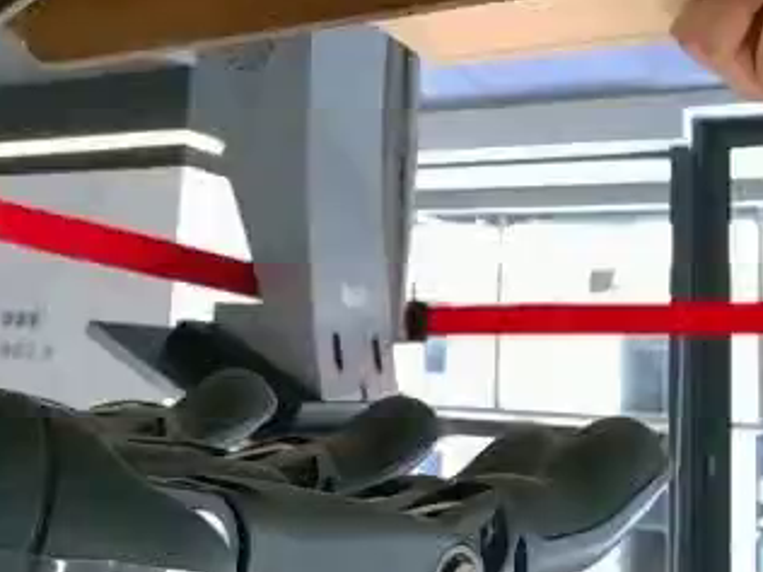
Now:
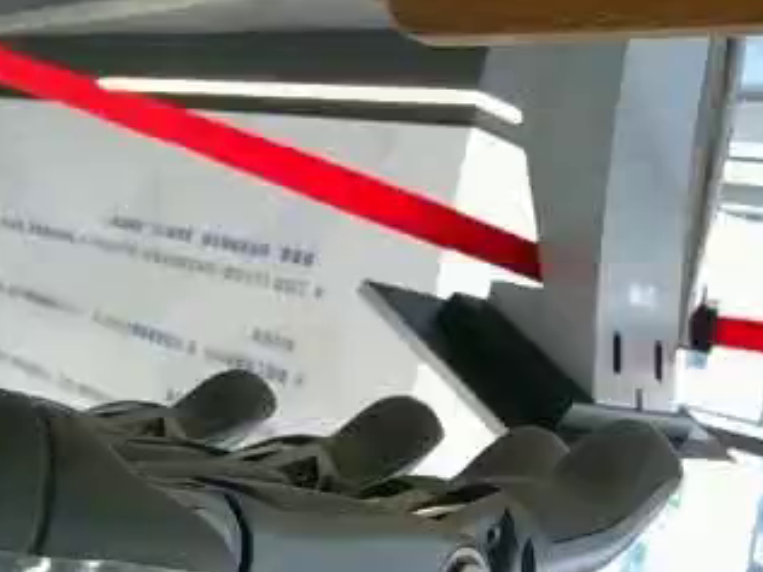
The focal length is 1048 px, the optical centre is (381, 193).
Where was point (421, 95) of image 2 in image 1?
[129, 140]
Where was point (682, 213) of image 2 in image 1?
[381, 216]
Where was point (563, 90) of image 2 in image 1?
[257, 113]
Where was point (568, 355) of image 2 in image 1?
[294, 362]
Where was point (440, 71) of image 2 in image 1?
[146, 114]
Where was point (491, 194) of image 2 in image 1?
[207, 225]
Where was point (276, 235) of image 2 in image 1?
out of view
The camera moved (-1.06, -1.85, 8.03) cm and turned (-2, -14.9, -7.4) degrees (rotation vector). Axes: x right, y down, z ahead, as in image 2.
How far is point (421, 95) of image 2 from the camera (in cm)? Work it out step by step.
Same point in image 1: (129, 140)
Lens distortion: small
Without the rotation = (129, 140) rotated by (2, 14.9, 7.4) degrees = (416, 91)
Disparity in x = 416 - 421 = -5 px, too small to triangulate
Estimated depth ≈ 334.7 cm
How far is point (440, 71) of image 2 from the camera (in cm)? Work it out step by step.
Same point in image 1: (146, 114)
Lens distortion: small
Without the rotation = (146, 114) rotated by (2, 14.9, 7.4) degrees = (436, 68)
Disparity in x = 436 - 440 = -4 px, too small to triangulate
Estimated depth ≈ 330.6 cm
